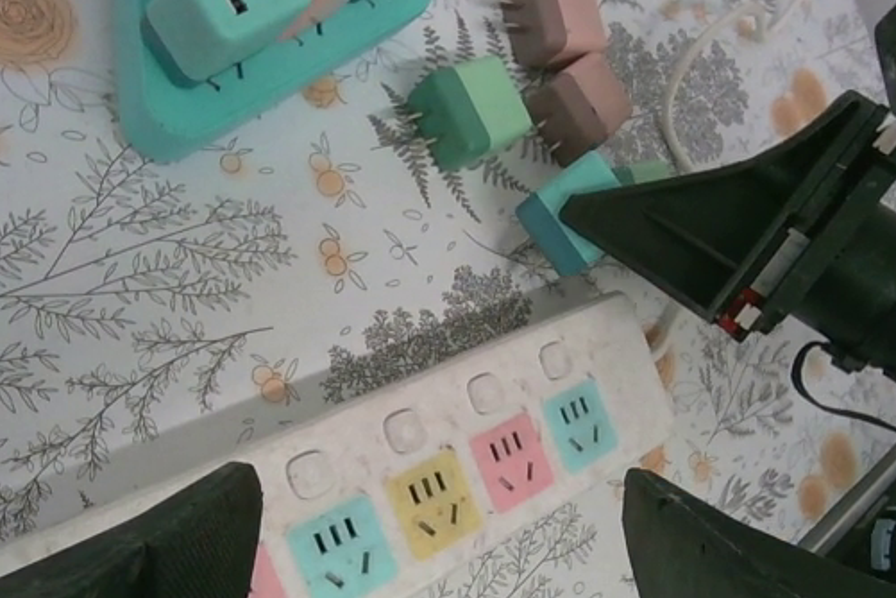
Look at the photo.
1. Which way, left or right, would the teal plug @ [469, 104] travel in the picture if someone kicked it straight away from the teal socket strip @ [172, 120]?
Right
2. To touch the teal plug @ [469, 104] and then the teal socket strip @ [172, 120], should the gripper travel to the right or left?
Left
